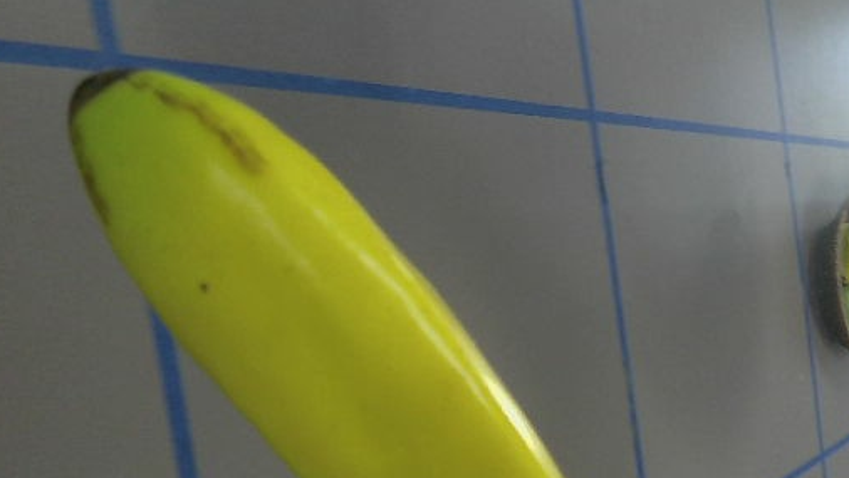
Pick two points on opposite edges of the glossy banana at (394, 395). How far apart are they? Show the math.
True size ≈ 3.3 cm
Endpoints: (292, 469), (470, 342)
Size in pixels = √((470 − 292)² + (469 − 342)²) = 219 px
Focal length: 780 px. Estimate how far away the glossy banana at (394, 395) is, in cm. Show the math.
Distance from the camera = focal length × true size ÷ size in pixels = 780 × 3.3 ÷ 219 = 11.8 cm
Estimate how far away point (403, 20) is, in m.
0.516
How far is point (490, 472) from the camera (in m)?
0.115
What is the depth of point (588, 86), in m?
0.664
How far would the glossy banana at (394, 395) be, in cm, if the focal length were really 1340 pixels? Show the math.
Distance from the camera = focal length × true size ÷ size in pixels = 1340 × 3.3 ÷ 219 = 20.2 cm
